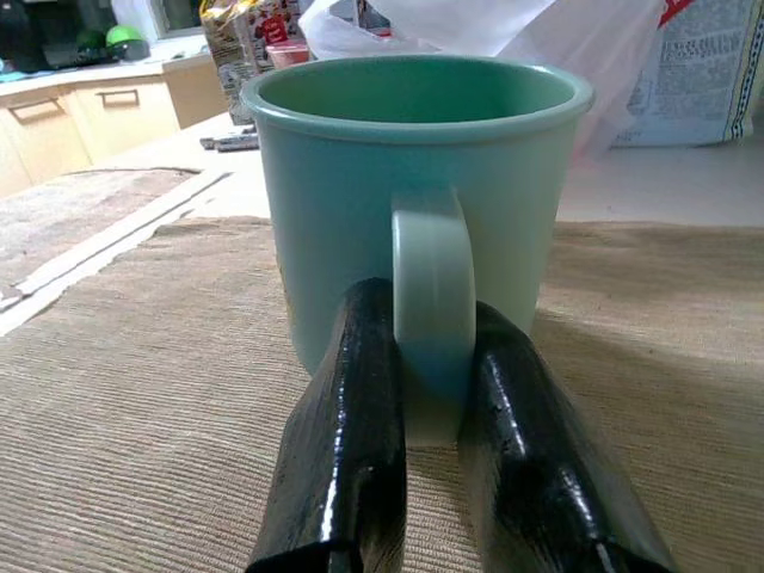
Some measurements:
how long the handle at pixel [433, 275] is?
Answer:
4.2 centimeters
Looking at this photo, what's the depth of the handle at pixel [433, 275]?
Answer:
7.0 centimeters
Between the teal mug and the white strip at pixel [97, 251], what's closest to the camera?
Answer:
the teal mug
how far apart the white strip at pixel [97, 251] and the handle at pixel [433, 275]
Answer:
26.7 centimeters
